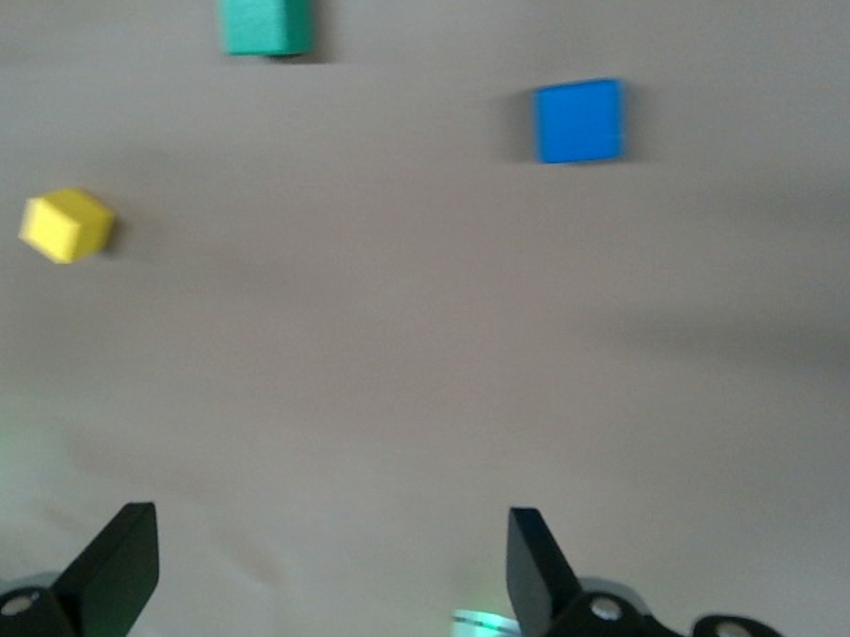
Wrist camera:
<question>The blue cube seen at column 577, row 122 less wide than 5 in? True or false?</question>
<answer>True</answer>
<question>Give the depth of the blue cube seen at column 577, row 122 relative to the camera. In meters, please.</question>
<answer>0.39 m</answer>
